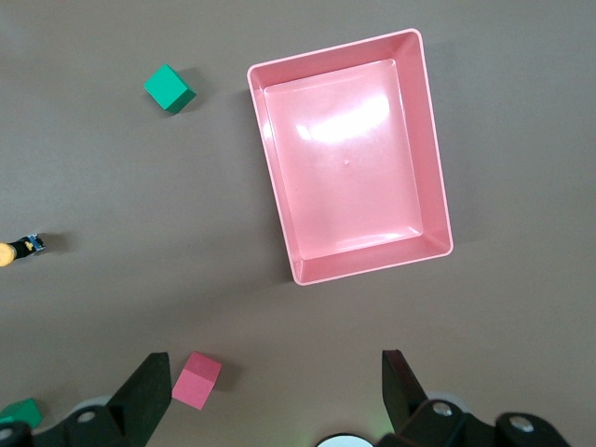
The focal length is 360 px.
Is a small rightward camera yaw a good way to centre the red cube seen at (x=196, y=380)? no
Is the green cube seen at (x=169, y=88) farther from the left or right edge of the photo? right
